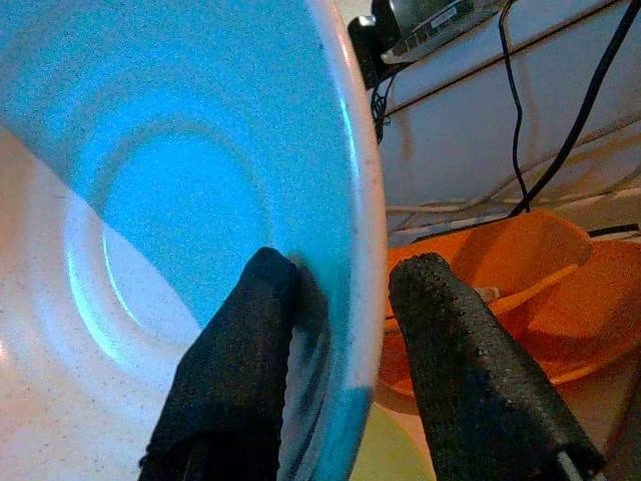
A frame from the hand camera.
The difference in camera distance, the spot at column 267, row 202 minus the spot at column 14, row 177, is -3.2 cm.
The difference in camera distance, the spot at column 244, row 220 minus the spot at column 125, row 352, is -2.1 cm.
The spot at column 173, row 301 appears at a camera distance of 13.0 cm.
